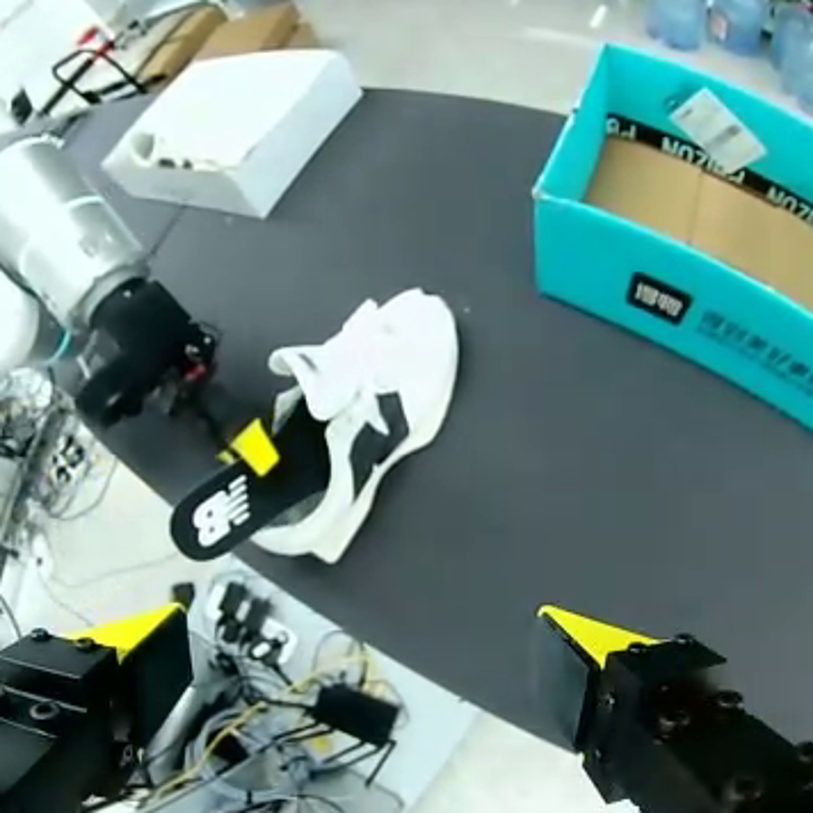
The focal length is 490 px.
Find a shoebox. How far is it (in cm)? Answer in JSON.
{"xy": [704, 220], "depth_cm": 41.9}
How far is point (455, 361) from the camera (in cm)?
46.5
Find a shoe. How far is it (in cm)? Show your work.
Pixel: (377, 384)
Edges: (345, 548), (370, 303)
Apparent size = √((370 − 345)² + (548 − 303)²) = 246 px
True size ≈ 23.1 cm
Distance = focal length × true size ÷ apparent size = 490 × 23.1 ÷ 246 = 46.0 cm
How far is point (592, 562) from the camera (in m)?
0.401
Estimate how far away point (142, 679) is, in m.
0.089
